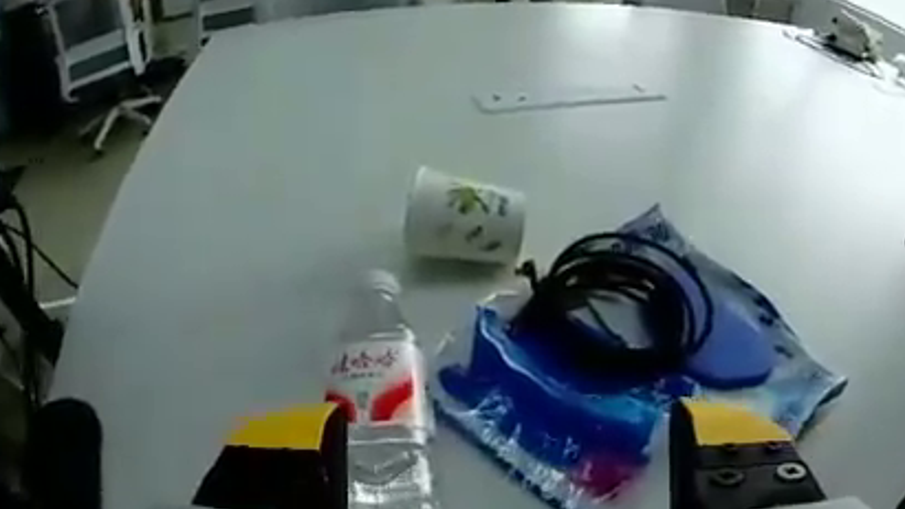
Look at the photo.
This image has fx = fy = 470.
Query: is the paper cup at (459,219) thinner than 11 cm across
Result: yes
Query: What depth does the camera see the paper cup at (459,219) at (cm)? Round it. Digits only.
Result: 31
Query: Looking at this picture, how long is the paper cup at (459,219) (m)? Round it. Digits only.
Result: 0.08
